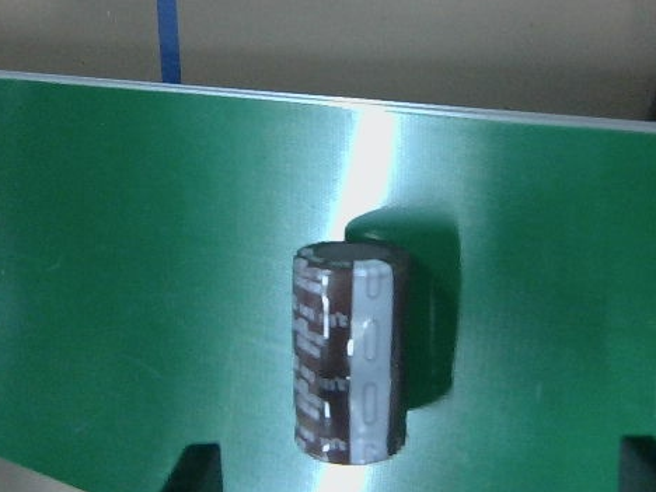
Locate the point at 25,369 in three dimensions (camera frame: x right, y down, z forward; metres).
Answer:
(-0.112, 0.046, 0.253)

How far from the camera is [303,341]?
16.4 centimetres

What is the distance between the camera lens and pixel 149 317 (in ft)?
0.722

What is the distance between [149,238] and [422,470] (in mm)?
110

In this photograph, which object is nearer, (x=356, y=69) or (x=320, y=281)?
(x=320, y=281)

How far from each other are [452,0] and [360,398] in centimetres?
13.8

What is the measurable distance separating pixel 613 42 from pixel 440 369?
0.117 m

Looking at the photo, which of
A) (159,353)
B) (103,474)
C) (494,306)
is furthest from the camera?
(103,474)

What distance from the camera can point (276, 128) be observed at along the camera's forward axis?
7.21 inches

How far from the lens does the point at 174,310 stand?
21.5 centimetres

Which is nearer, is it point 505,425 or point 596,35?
point 505,425

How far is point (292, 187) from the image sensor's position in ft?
0.607

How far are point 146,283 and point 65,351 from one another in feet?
0.160

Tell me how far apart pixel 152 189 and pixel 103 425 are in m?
0.090

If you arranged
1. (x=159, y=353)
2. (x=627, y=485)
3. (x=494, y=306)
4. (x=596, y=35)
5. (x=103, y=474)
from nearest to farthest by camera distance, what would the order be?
(x=627, y=485) → (x=494, y=306) → (x=596, y=35) → (x=159, y=353) → (x=103, y=474)

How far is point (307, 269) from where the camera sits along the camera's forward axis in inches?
6.21

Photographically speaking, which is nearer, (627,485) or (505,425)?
(627,485)

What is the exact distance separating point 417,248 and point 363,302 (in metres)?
0.025

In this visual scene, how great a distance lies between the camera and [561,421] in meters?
0.162

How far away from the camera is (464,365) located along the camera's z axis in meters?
0.172

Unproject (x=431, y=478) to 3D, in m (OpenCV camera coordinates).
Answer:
(0.029, 0.065, 0.183)

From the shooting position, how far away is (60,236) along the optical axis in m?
0.231

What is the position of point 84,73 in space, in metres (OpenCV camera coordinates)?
(-0.110, -0.079, 0.299)
